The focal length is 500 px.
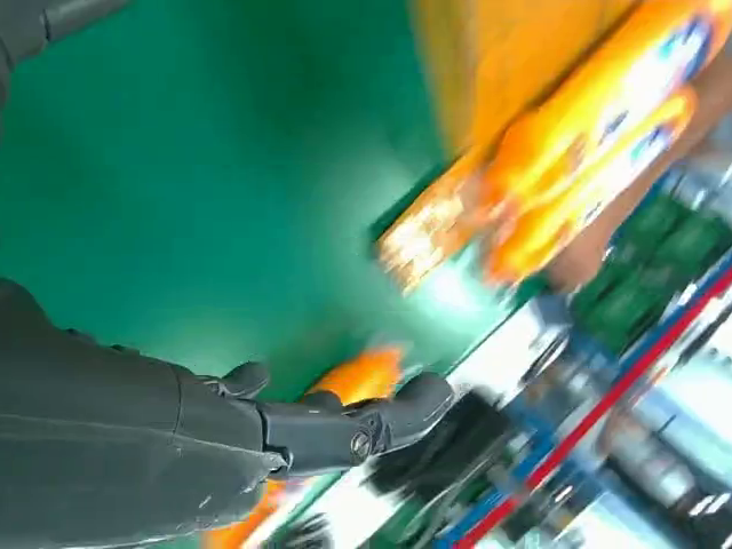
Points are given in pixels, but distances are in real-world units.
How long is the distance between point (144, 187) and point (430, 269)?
13.17 inches

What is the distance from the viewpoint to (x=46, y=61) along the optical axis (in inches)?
8.11

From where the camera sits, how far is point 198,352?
393 mm

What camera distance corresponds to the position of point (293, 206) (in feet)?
1.185

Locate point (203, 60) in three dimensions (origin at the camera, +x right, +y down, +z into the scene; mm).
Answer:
(-85, -112, 251)

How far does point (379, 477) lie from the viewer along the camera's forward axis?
2.792 ft

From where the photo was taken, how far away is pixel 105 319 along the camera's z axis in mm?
312

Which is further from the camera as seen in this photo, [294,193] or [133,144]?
[294,193]

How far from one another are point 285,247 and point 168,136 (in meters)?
0.138

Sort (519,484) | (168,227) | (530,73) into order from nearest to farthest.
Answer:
(168,227), (530,73), (519,484)

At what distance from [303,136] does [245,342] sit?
0.192 meters

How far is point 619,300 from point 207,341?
8.684 ft

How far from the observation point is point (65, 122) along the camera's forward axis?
8.89 inches

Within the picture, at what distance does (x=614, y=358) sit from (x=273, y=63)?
265.9 cm

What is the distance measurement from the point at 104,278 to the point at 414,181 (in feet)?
0.863

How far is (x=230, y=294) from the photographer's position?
0.376 m

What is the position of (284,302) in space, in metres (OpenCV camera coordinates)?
(-0.072, 0.024, 0.426)

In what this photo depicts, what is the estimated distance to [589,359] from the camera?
2607 mm

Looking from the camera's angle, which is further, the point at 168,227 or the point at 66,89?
the point at 168,227

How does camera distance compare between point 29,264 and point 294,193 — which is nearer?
point 29,264

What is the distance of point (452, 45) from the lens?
36.1cm

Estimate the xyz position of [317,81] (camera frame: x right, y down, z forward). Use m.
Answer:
(-0.031, -0.120, 0.306)

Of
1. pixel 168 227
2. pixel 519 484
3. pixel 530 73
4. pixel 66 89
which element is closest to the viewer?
pixel 66 89
